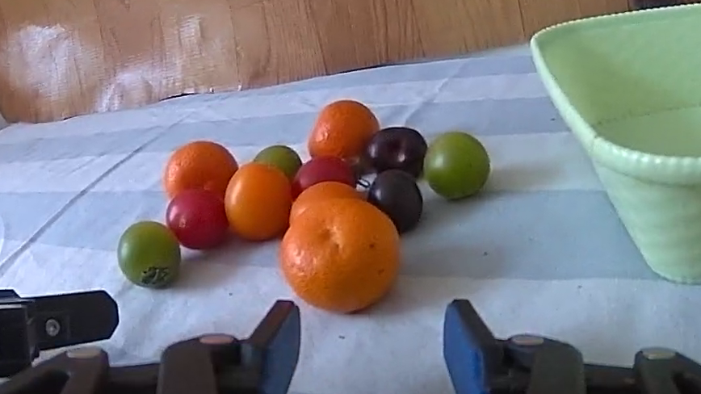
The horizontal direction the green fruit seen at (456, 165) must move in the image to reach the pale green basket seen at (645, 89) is right.
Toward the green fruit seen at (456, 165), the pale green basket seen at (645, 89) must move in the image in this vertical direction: down.
